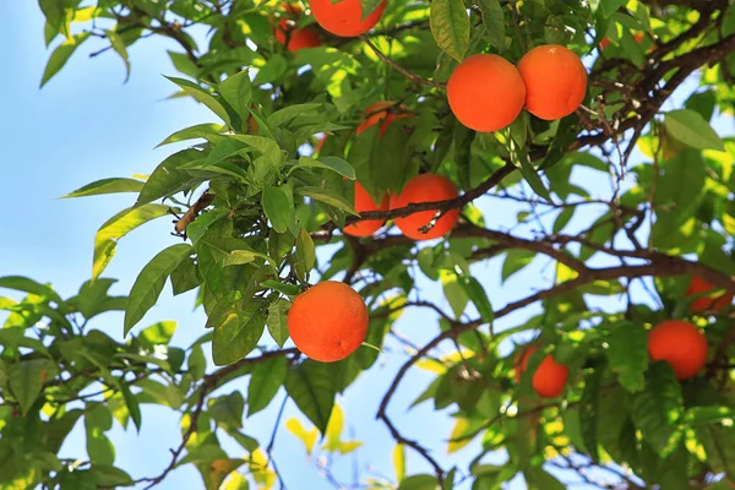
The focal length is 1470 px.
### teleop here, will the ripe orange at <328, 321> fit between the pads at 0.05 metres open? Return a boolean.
false

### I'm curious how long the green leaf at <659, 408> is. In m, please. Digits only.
0.1

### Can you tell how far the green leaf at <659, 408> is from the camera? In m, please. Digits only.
1.7

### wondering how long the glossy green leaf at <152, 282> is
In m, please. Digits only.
0.1

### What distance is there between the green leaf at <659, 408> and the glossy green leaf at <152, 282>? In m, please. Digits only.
0.7

